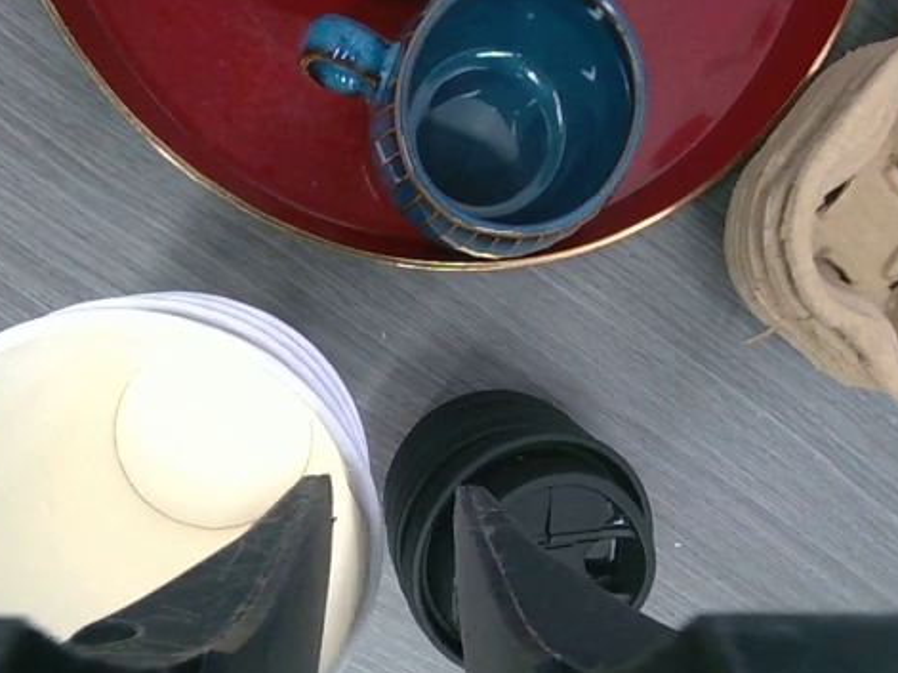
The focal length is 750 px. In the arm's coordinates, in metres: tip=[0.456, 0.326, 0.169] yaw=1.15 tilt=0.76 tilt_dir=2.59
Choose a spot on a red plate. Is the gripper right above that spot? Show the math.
Red plate: pixel (185, 37)
Spot straight below the gripper: (350, 411)
Gap right in the image ~ -0.058 m
Gap up in the image ~ 0.133 m
Image right, in the arm's axes = (cos(yaw), sin(yaw)) = (cos(1.15), sin(1.15)) = (0.408, 0.913)
Image up, in the arm's axes = (-sin(yaw), cos(yaw)) = (-0.913, 0.408)
Move = gap right * image right + gap up * image up = -0.058 * (0.408, 0.913) + 0.133 * (-0.913, 0.408) = (-0.145, 0.001) m
Goal = tip + move = (0.456, 0.326) + (-0.145, 0.001) = (0.311, 0.327) m
Distance to move = sqrt((-0.145)**2 + 0.001**2) = 0.145 m
Lined up (within 0.02 m)? 0.145 >= 0.02, so no
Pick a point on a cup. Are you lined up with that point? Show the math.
Cup: pixel (81, 458)
Spot straight below the gripper: (350, 411)
Gap right in the image ~ -0.075 m
Gap up in the image ~ -0.002 m
Image right, in the arm's axes = (cos(yaw), sin(yaw)) = (cos(1.15), sin(1.15)) = (0.408, 0.913)
Image up, in the arm's axes = (-sin(yaw), cos(yaw)) = (-0.913, 0.408)
Move = gap right * image right + gap up * image up = -0.075 * (0.408, 0.913) + (-0.002) * (-0.913, 0.408) = (-0.029, -0.069) m
Goal = tip + move = (0.456, 0.326) + (-0.029, -0.069) = (0.427, 0.257) m
Distance to move = sqrt((-0.029)**2 + (-0.069)**2) = 0.075 m
Lined up (within 0.02 m)? 0.075 >= 0.02, so no
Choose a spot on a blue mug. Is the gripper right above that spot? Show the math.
Blue mug: pixel (508, 100)
Spot straight below the gripper: (350, 411)
Gap right in the image ~ 0.056 m
Gap up in the image ~ 0.115 m
Image right, in the arm's axes = (cos(yaw), sin(yaw)) = (cos(1.15), sin(1.15)) = (0.408, 0.913)
Image up, in the arm's axes = (-sin(yaw), cos(yaw)) = (-0.913, 0.408)
Move = gap right * image right + gap up * image up = 0.056 * (0.408, 0.913) + 0.115 * (-0.913, 0.408) = (-0.082, 0.098) m
Goal = tip + move = (0.456, 0.326) + (-0.082, 0.098) = (0.374, 0.424) m
Distance to move = sqrt((-0.082)**2 + 0.098**2) = 0.128 m
Lined up (within 0.02 m)? 0.128 >= 0.02, so no
